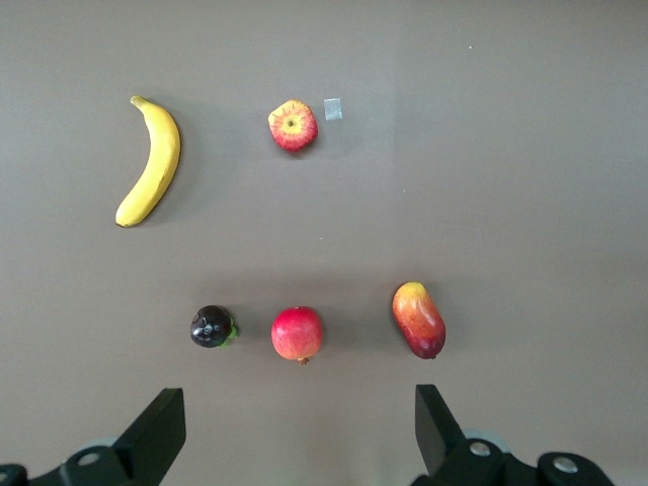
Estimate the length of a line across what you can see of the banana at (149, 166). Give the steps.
Actual size: about 16.4 cm
Opposite edges: (143, 219), (157, 107)
Apparent size = sqrt((157 - 143)^2 + (219 - 107)^2) = 113 px
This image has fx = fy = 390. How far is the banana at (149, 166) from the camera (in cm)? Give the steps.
Depth = focal length * actual size / apparent size = 390 * 16.4 / 113 = 56.6 cm
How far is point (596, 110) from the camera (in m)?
0.570
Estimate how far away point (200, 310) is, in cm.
59.9
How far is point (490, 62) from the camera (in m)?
0.560
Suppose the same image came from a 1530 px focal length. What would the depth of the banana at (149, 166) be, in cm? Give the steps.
Depth = focal length * actual size / apparent size = 1530 * 16.4 / 113 = 222.1 cm
